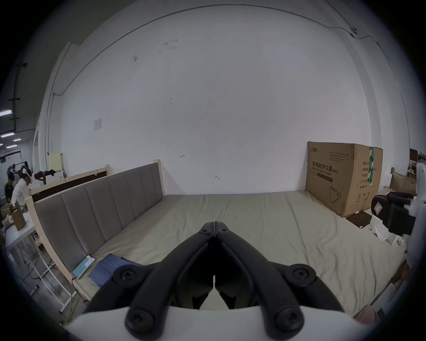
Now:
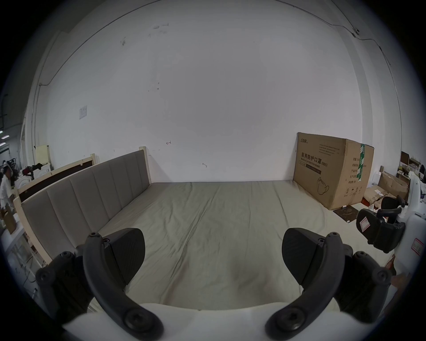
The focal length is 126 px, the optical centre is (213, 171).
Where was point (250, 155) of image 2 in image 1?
[262, 167]
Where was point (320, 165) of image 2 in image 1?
[331, 173]
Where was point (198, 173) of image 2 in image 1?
[211, 186]
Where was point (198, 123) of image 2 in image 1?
[211, 137]
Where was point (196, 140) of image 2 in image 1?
[209, 154]
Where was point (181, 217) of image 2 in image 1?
[195, 227]
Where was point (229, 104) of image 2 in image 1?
[240, 118]
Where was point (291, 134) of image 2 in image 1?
[301, 144]
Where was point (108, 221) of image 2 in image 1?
[121, 229]
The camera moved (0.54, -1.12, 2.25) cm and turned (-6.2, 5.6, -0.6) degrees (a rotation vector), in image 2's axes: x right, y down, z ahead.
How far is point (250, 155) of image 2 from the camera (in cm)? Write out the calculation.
Same point in image 1: (262, 167)
Lens distortion: small
Without the rotation = (262, 167) rotated by (6.2, -5.6, 0.6) degrees = (249, 154)
Disparity in x = 249 - 250 = -1 px, too small to triangulate
Depth: about 112.1 cm
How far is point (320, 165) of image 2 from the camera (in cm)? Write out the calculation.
Same point in image 1: (331, 173)
Lens distortion: too large to triangulate
Depth: about 74.2 cm
